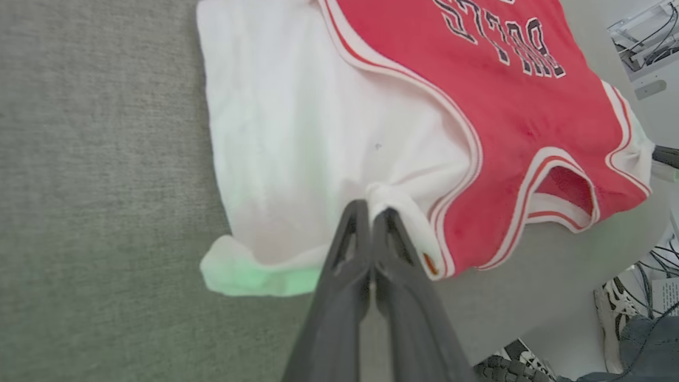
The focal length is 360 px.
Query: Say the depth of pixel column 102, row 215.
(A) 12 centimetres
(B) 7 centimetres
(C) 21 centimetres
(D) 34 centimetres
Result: A
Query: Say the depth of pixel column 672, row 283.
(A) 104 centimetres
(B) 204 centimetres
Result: A
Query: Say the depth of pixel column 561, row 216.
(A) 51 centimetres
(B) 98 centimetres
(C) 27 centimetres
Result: C
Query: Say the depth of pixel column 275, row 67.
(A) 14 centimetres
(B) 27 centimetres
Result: A
